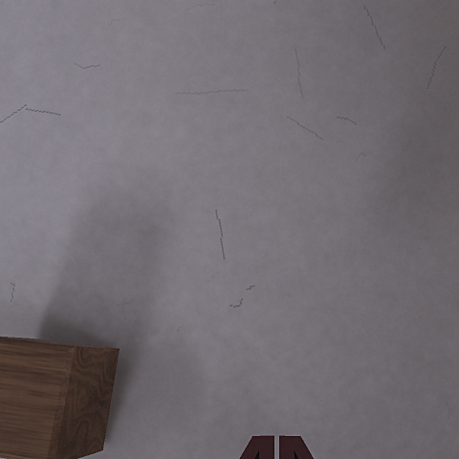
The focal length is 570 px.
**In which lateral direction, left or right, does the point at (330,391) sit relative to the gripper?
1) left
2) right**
2

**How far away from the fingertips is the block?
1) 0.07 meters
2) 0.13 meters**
1

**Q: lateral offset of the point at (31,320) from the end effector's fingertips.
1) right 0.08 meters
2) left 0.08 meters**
2

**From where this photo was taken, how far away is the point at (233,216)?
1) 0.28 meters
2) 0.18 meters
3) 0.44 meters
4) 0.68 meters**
2

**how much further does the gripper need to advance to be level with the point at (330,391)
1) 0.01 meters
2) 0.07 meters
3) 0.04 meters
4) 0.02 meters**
3

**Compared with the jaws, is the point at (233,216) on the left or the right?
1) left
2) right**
1

